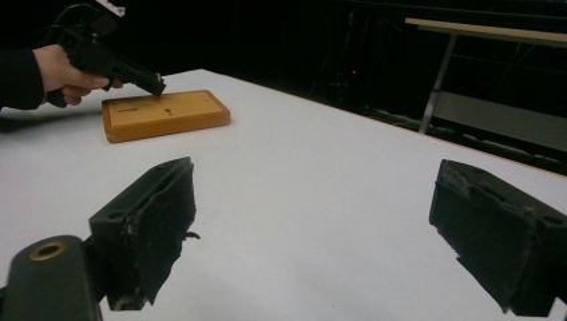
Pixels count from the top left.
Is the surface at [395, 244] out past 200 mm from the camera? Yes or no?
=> Yes
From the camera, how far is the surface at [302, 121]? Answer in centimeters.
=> 49.1 cm.
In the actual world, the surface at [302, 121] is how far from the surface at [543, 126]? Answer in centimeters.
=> About 165.4 cm.
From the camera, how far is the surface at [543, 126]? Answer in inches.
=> Around 58.7 in.
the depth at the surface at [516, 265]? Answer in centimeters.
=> Roughly 6.5 cm from the viewpoint.
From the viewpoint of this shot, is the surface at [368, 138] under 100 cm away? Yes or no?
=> Yes
